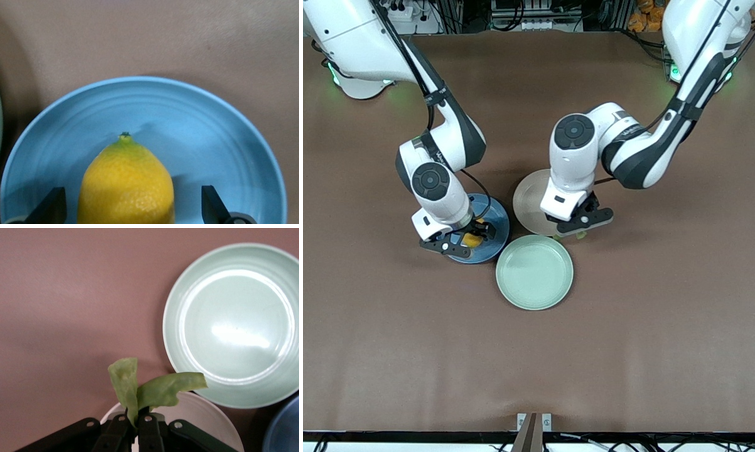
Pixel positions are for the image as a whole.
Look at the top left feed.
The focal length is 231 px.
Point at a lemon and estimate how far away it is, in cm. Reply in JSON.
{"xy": [126, 197], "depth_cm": 11.9}
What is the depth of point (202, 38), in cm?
16.1
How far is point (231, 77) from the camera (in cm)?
16.5
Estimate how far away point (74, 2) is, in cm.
16.0
